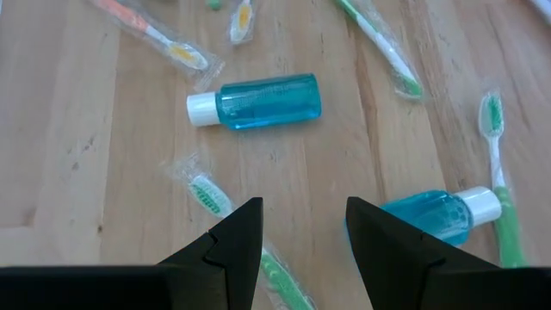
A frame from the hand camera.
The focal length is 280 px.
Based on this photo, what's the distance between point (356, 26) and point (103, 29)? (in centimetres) 21
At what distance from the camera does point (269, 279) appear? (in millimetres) 171
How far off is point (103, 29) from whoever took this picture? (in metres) 0.23
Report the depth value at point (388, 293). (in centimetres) 7
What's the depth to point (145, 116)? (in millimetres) 205
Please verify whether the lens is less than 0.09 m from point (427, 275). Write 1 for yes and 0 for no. 1
